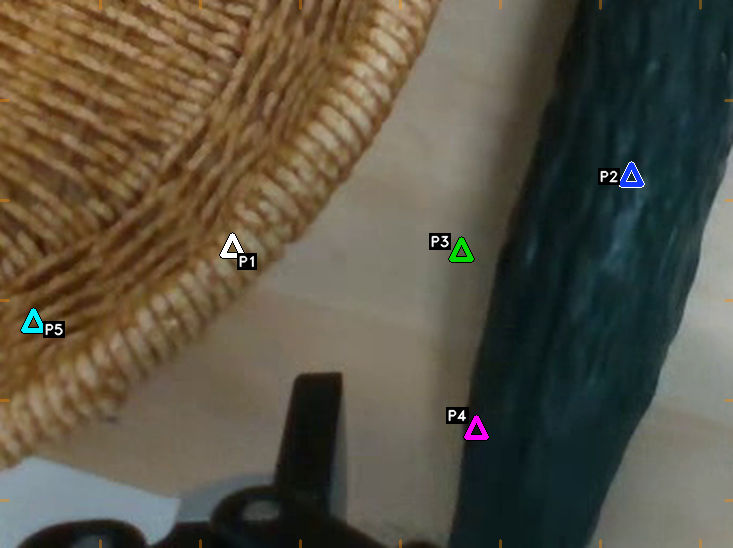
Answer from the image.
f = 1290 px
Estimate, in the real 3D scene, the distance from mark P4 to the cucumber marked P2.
around 2.0 inches
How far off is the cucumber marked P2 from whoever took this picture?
around 8.7 inches
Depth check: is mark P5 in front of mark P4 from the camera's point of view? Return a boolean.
false
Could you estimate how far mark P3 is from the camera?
around 10.5 inches
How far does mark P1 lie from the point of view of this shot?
around 7.4 inches
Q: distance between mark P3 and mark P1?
around 3.4 inches
